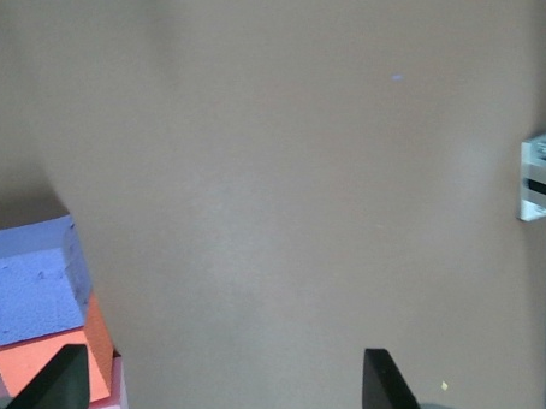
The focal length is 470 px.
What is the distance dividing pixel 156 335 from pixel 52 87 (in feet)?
0.697

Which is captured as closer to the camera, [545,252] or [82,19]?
[82,19]

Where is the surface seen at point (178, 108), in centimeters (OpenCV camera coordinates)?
(-6.9, -7.0, 33.6)

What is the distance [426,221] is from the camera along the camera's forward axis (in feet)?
1.407

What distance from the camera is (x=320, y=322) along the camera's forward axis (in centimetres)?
43.1

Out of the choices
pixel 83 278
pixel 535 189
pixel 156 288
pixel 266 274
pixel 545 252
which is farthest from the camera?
pixel 545 252

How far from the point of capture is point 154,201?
35.3 cm

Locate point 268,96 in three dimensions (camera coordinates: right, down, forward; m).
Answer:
(-0.004, -0.081, 0.352)

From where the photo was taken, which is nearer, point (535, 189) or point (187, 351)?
point (187, 351)

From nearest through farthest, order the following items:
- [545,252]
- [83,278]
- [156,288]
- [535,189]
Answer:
[83,278] < [156,288] < [535,189] < [545,252]

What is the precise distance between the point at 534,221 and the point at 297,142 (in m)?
0.265

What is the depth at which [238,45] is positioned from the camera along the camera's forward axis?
33.4 cm

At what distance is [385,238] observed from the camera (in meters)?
0.422

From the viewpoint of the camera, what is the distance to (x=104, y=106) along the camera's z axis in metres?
0.322

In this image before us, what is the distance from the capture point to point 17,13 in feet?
0.950

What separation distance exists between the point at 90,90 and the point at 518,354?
506mm

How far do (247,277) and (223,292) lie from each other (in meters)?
0.024

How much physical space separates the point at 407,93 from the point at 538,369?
37.0 centimetres

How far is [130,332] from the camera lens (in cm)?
38.2

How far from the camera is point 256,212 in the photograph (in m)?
0.380

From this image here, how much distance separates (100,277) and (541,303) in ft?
1.469

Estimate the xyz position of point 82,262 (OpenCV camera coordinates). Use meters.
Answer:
(-0.142, 0.043, 0.342)
